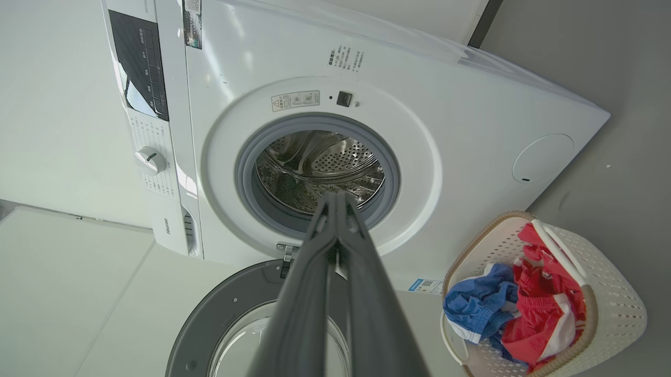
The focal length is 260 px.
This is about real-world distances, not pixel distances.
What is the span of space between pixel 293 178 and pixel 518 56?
2.607 ft

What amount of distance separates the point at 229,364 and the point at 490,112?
69.0 cm

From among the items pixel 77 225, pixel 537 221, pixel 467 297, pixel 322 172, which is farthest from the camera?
pixel 77 225

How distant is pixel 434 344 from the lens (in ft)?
2.743

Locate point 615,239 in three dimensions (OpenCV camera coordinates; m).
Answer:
(0.480, 0.092, 0.415)

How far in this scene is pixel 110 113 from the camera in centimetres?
101.9

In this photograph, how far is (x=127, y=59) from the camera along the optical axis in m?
0.393

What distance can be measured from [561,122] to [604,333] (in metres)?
0.329

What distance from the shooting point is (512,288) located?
50.2 cm

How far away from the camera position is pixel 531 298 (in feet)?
1.419

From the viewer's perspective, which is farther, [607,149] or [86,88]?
[86,88]

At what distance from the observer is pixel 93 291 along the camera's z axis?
1.028 metres

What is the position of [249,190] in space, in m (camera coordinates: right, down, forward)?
(-0.181, 0.012, 0.558)

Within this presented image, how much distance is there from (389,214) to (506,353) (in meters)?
0.359

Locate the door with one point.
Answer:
(220,324)

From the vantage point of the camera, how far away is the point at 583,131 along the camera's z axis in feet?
1.465

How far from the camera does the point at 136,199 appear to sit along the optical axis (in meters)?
1.291

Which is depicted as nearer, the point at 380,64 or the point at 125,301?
the point at 380,64
